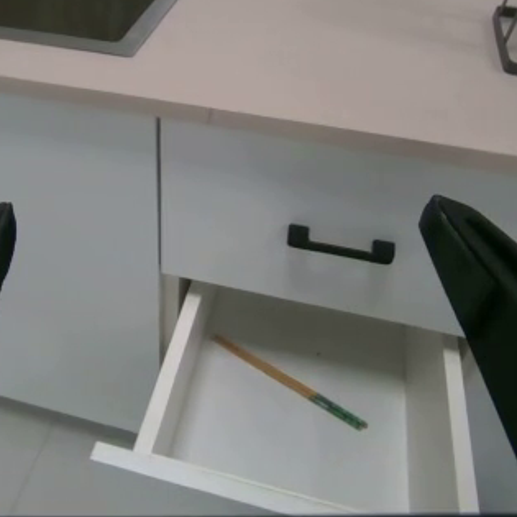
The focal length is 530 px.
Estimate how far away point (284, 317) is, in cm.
79.4
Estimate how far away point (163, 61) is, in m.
0.514
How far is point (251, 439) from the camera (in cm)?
68.0
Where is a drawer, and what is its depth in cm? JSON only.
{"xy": [238, 442], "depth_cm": 67.6}
